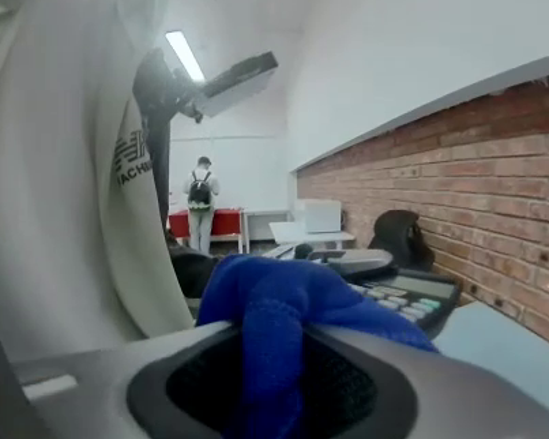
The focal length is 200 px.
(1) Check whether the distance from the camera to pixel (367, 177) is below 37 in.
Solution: no
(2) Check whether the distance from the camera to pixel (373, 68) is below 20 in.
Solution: no
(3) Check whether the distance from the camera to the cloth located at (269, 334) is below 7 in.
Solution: yes
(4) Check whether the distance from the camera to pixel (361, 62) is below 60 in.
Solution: yes
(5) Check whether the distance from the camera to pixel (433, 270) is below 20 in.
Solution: no
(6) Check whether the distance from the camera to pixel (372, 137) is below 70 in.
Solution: yes
